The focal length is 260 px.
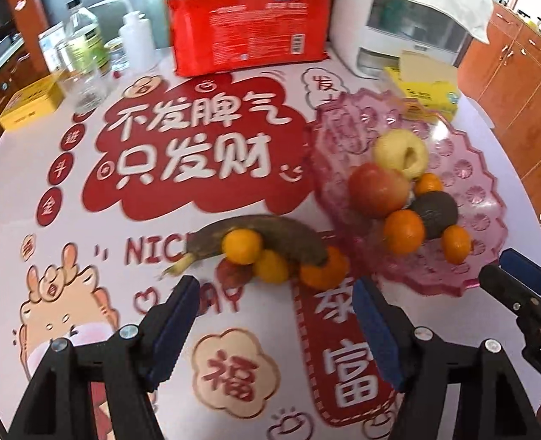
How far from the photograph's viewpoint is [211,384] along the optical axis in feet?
0.678

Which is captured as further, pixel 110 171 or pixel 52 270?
pixel 110 171

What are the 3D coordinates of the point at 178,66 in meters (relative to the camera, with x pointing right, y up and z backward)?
(-0.161, 0.266, -0.377)

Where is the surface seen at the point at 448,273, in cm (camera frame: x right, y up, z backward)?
(17.8, -5.4, -21.3)

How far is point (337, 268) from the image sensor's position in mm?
227

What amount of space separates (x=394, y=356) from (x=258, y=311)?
0.624ft

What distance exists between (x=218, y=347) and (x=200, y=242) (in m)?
0.102

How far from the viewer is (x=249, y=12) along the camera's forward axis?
1.034ft

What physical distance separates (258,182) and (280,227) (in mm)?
92

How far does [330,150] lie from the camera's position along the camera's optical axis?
0.928 ft

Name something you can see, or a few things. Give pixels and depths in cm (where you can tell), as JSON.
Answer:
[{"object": "small yellow box", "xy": [31, 104]}, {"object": "pink glass fruit plate", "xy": [483, 197]}, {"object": "dark overripe banana", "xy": [271, 234], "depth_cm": 23.7}]

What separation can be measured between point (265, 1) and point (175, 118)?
23.9 cm

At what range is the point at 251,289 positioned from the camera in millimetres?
252

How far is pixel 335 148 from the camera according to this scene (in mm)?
291

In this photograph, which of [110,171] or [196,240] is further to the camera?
[110,171]

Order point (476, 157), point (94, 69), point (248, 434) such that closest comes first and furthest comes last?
point (248, 434)
point (476, 157)
point (94, 69)

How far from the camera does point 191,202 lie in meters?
0.291

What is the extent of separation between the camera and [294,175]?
12.44 inches
